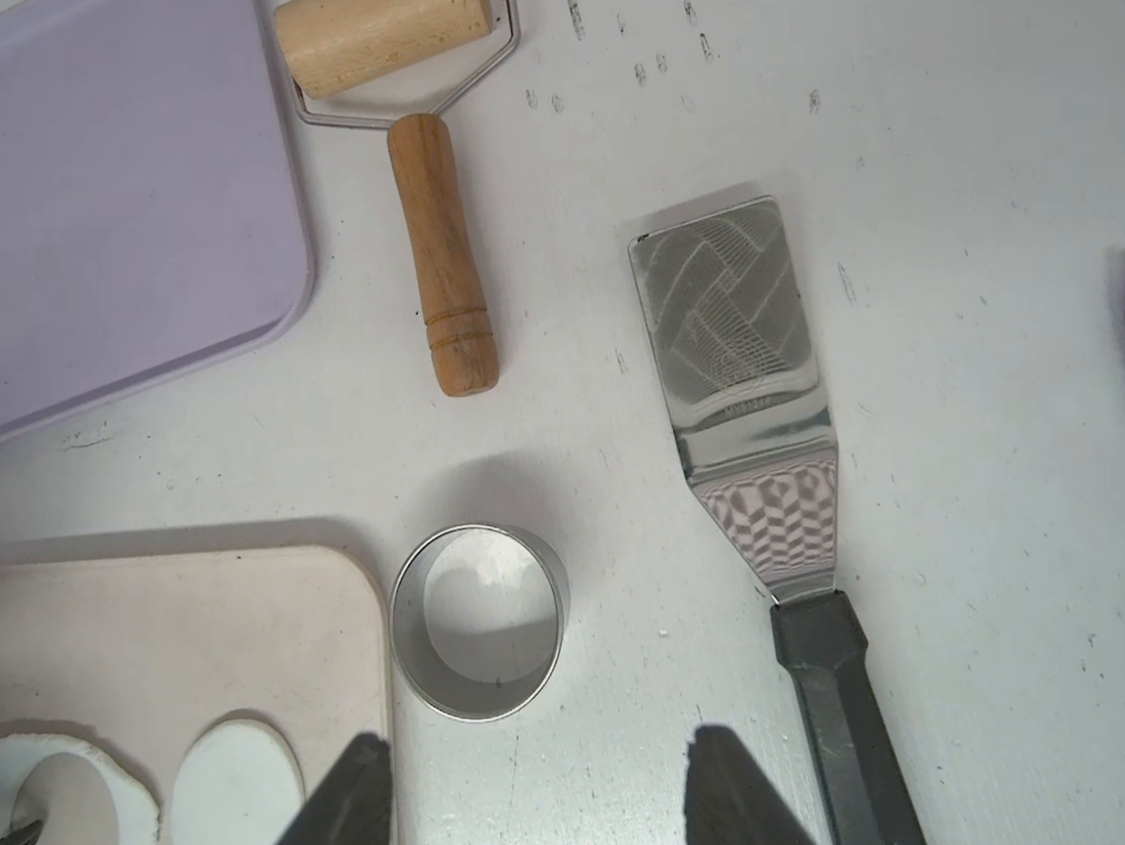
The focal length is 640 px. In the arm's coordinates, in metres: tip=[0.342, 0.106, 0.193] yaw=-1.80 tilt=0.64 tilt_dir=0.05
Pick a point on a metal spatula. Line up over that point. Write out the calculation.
Metal spatula: pixel (711, 268)
Spot straight below the gripper: (577, 576)
Error right in the image ≈ 0.056 m
Error up in the image ≈ 0.119 m
Image right, in the arm's axes = (cos(yaw), sin(yaw)) = (cos(-1.80), sin(-1.80)) = (-0.227, -0.974)
Image up, in the arm's axes = (-sin(yaw), cos(yaw)) = (0.974, -0.227)
Move = error right * image right + error up * image up = 0.056 * (-0.227, -0.974) + 0.119 * (0.974, -0.227) = (0.103, -0.082) m
New position = tip + move = (0.342, 0.106) + (0.103, -0.082) = (0.445, 0.024) m
Distance to move = sqrt(0.103^2 + (-0.082)^2) = 0.132 m
Lined up before the move (within 0.02 m)? 0.132 >= 0.02, so no
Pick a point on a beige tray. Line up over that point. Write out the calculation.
Beige tray: pixel (121, 653)
Spot straight below the gripper: (577, 576)
Error right in the image ≈ -0.212 m
Error up in the image ≈ -0.040 m
Image right, in the arm's axes = (cos(yaw), sin(yaw)) = (cos(-1.80), sin(-1.80)) = (-0.227, -0.974)
Image up, in the arm's axes = (-sin(yaw), cos(yaw)) = (0.974, -0.227)
Move = error right * image right + error up * image up = -0.212 * (-0.227, -0.974) + (-0.040) * (0.974, -0.227) = (0.009, 0.216) m
New position = tip + move = (0.342, 0.106) + (0.009, 0.216) = (0.351, 0.322) m
Distance to move = sqrt(0.009^2 + 0.216^2) = 0.216 m
Lined up before the move (within 0.02 m)? 0.216 >= 0.02, so no
